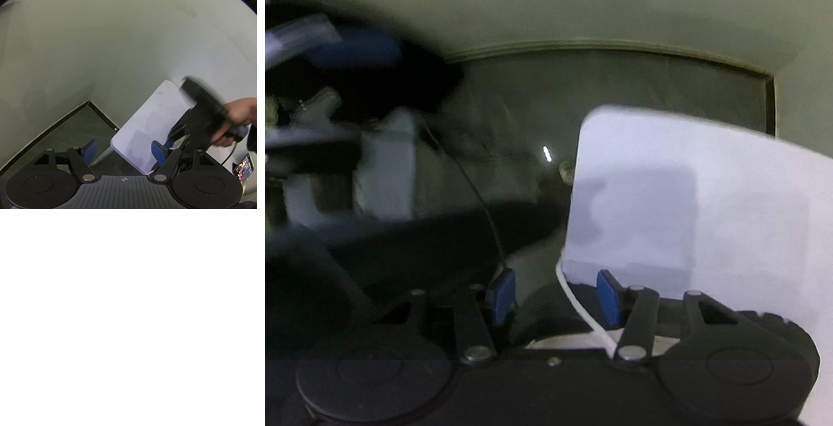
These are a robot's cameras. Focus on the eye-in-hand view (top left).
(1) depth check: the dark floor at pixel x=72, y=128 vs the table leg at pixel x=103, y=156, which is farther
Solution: The dark floor.
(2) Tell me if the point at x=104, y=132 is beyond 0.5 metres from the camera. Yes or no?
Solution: Yes.
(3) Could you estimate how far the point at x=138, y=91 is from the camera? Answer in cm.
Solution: 78 centimetres.
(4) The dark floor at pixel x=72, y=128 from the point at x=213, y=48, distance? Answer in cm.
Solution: 117 centimetres.
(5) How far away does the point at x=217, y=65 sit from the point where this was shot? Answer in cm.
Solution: 42 centimetres.
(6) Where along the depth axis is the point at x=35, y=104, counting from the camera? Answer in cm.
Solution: 54 centimetres.
